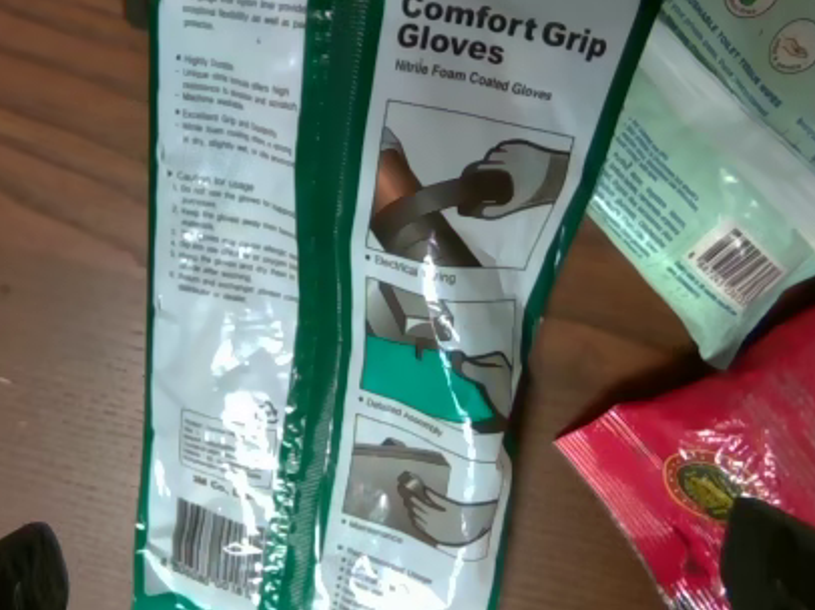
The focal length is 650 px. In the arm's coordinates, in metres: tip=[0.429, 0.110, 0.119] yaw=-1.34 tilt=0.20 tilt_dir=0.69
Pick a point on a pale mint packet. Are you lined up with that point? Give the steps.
Pale mint packet: at (759, 169)
Going straight down, the gripper lands at: (409, 366)
Gap right in the image ≈ 0.091 m
Gap up in the image ≈ 0.057 m
Image right, in the arm's axes = (cos(yaw), sin(yaw)) = (cos(-1.34), sin(-1.34)) = (0.229, -0.973)
Image up, in the arm's axes = (-sin(yaw), cos(yaw)) = (0.973, 0.229)
Move = gap right * image right + gap up * image up = 0.091 * (0.229, -0.973) + 0.057 * (0.973, 0.229) = (0.076, -0.075) m
Goal = tip + move = (0.429, 0.110) + (0.076, -0.075) = (0.505, 0.035) m
Distance to move = sqrt(0.076^2 + (-0.075)^2) = 0.107 m
Lined up (within 0.02 m)? 0.107 >= 0.02, so no
